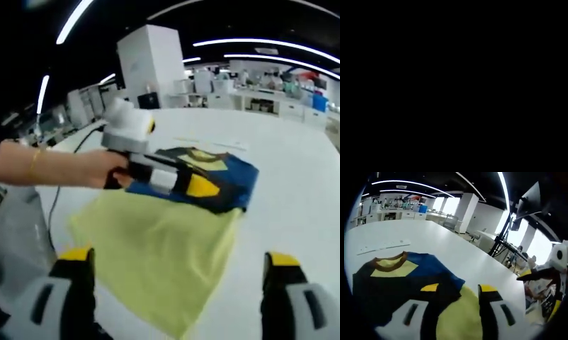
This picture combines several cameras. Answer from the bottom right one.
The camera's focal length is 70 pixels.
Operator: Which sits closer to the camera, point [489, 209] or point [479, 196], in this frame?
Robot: point [479, 196]
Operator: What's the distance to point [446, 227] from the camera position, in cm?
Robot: approximately 256 centimeters
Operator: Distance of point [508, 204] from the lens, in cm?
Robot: approximately 237 centimeters
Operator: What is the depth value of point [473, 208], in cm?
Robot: approximately 387 centimeters
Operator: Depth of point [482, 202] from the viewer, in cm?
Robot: approximately 415 centimeters
